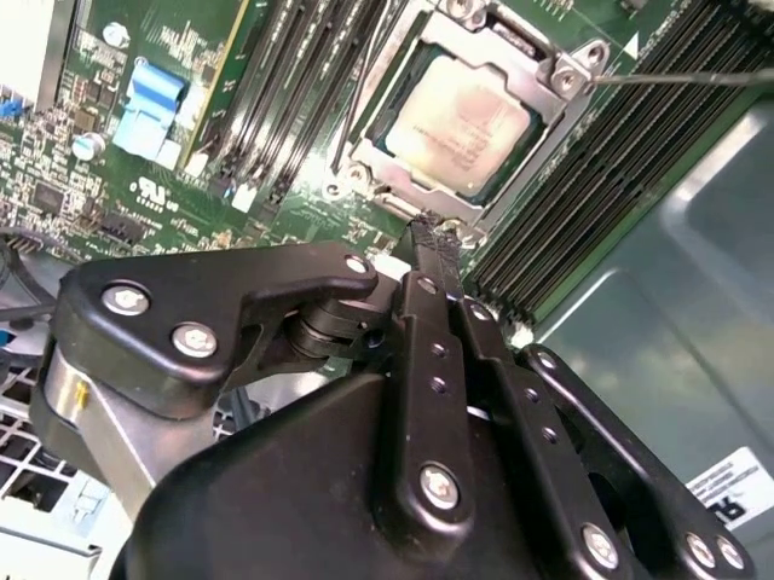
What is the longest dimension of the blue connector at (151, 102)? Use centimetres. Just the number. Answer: 3.3
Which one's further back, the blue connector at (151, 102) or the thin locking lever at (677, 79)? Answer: blue connector
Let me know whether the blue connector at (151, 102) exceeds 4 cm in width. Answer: Nope
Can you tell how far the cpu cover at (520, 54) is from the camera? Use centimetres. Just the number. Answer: 16.4
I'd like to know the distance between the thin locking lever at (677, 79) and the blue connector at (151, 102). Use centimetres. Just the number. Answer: 17.5
